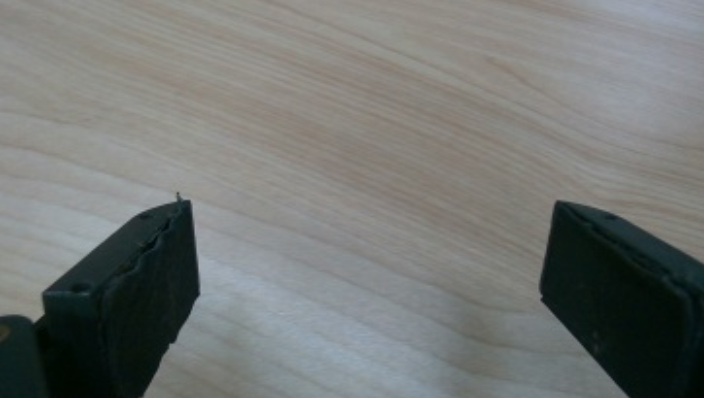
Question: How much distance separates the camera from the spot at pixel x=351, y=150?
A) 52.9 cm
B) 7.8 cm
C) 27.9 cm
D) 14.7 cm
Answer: D

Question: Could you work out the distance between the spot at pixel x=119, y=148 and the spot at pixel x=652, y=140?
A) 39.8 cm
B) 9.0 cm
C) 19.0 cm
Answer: C

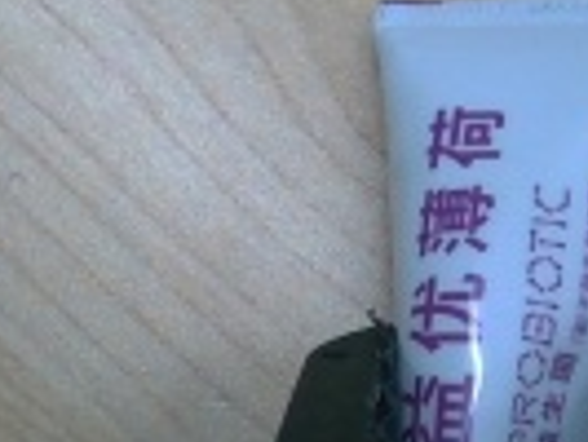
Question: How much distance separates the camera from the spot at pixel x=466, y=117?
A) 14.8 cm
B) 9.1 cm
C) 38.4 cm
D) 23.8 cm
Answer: B

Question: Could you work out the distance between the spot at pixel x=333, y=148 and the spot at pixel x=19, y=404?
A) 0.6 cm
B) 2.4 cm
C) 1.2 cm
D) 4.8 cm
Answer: D

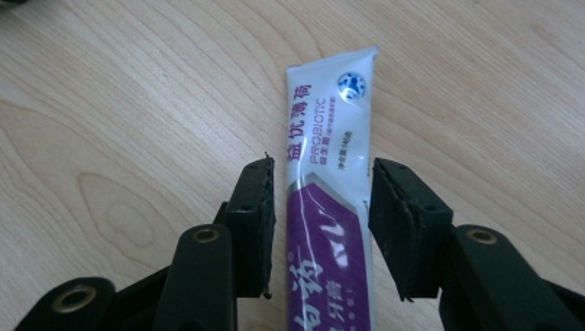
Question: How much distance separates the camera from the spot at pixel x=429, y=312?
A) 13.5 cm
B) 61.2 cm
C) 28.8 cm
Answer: A

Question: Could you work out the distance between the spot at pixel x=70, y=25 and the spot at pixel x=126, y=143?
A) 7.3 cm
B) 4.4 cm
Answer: A

